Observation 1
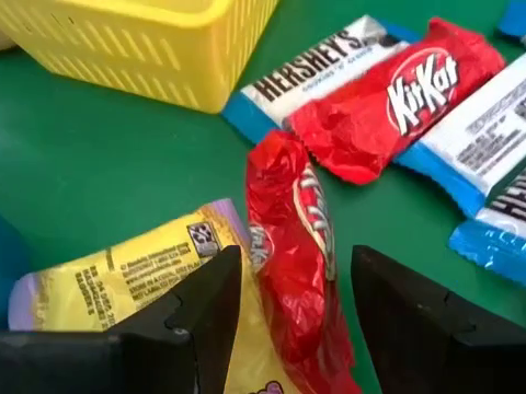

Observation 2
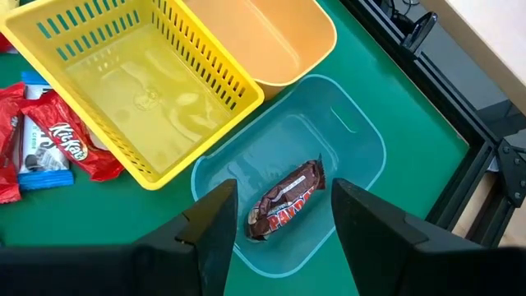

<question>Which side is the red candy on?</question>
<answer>left</answer>
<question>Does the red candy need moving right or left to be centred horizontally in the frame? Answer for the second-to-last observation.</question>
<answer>left</answer>
